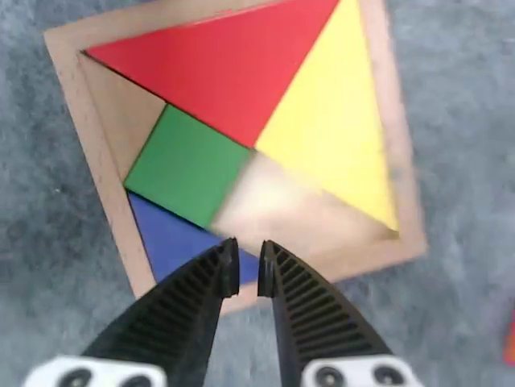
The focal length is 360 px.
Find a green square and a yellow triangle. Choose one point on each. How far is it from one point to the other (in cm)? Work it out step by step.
Green square: pixel (186, 165), depth ~ 13.7 cm
Yellow triangle: pixel (330, 121), depth ~ 14.0 cm
Gap in the image plane ~ 5.8 cm
Depth gap = 14.0 - 13.7 = 0.3 cm
Distance = sqrt(gap in the image plane**2 + depth gap**2) = sqrt(5.8**2 + 0.3**2) = 5.8 cm
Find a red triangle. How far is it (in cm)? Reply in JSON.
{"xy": [218, 65], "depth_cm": 13.2}
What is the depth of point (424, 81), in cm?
15.0
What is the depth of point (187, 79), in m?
0.132
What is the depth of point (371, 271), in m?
0.162
